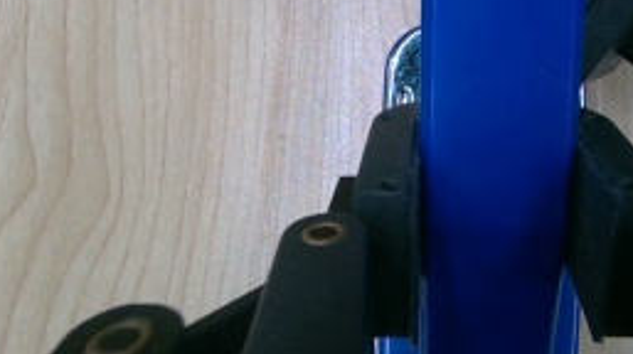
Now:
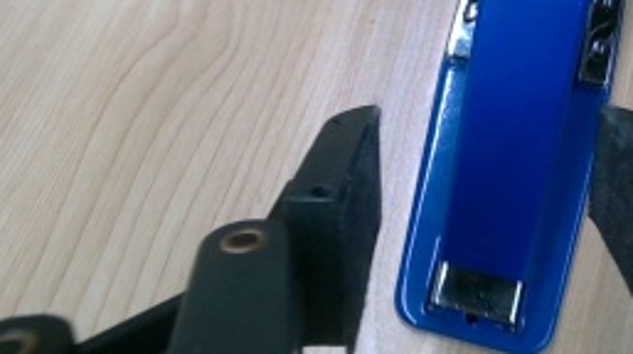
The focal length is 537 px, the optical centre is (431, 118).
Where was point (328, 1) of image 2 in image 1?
[222, 117]
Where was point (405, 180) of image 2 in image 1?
hidden
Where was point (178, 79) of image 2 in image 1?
[56, 254]
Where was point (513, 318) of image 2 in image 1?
out of view
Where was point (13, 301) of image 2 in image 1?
out of view
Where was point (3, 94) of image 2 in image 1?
out of view
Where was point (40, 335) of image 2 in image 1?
on the gripper
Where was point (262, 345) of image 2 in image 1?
on the gripper
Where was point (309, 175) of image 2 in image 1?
on the gripper
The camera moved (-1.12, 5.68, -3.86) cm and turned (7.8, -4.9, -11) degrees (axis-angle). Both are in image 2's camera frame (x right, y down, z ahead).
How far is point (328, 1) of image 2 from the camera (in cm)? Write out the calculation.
Match in image 1: (222, 117)
Lens distortion: small
Corrected for the turn = (222, 117) rotated by (-7.8, 4.9, 11) degrees = (269, 154)
Shift in y = 154 - 1 = 153 px
Pixels from centre = 154 - 118 = 36 px
Depth = (focal length · move down - pixels from centre · move ahead) / shift = (537 · 5.68 - 36 · (-3.86)) / 153 = (3050.16 - (-138.96)) / 153 = 3189.12 / 153 = 20.8 cm
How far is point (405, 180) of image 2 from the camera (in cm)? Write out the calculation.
Match in image 1: hidden, so can't triangulate
Depth by eye ≈ 18.1 cm
